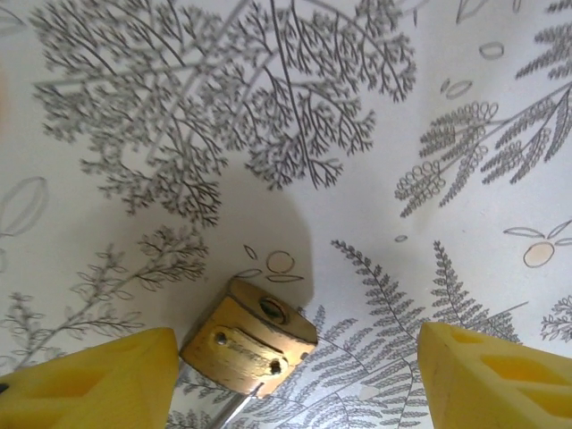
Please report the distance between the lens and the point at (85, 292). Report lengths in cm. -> 9.8 centimeters
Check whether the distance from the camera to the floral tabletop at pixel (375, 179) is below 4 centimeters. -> no
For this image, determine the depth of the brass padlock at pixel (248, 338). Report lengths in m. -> 0.089 meters
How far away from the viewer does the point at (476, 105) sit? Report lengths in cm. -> 8.2 centimeters
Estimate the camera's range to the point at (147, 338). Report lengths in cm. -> 8.4 centimeters
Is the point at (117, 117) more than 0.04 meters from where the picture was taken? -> yes
